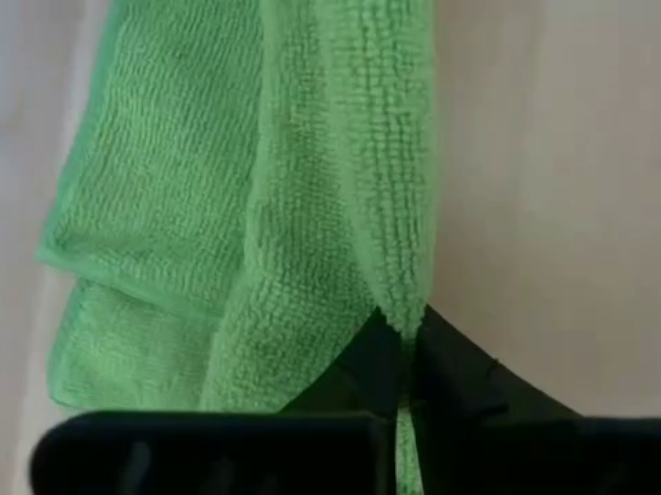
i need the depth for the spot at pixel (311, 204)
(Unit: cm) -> 11.4
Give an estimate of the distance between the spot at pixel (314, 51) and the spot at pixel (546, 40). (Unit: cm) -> 6.5
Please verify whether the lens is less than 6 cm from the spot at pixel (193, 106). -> nope
